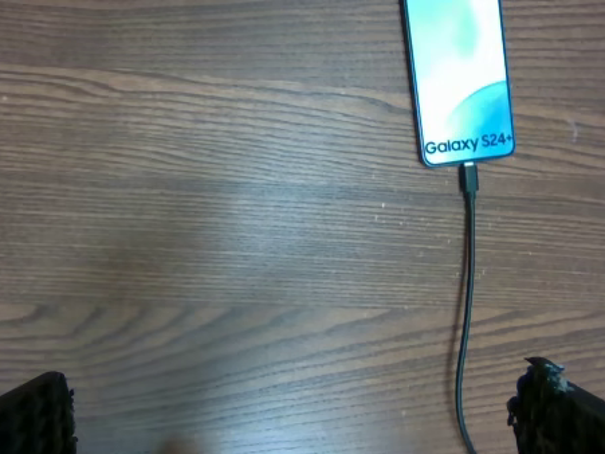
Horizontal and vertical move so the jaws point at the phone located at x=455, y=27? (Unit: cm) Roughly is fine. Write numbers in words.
Thirteen centimetres to the right; seven centimetres up

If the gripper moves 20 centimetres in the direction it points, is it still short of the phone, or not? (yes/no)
Yes

